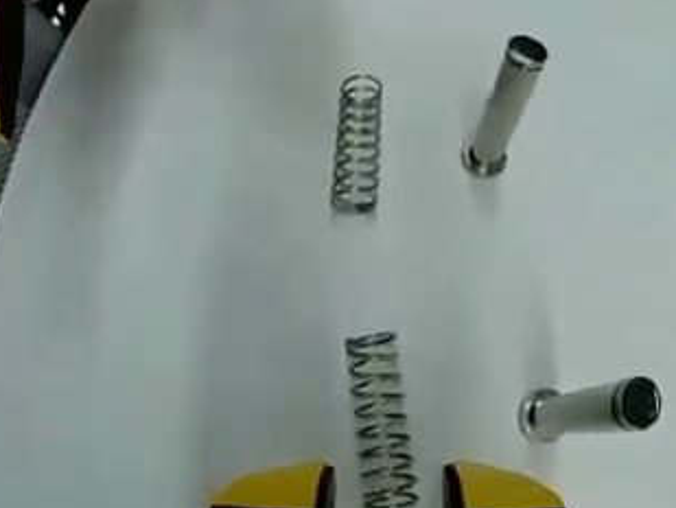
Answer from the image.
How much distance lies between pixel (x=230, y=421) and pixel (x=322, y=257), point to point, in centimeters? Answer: 6.1 centimeters
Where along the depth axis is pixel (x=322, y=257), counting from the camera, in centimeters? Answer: 15.4 centimeters
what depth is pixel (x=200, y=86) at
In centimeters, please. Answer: 18.6 centimeters
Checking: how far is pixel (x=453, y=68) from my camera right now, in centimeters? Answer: 18.4 centimeters
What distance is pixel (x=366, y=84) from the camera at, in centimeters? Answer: 17.0 centimeters
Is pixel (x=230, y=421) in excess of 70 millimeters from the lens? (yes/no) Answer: yes
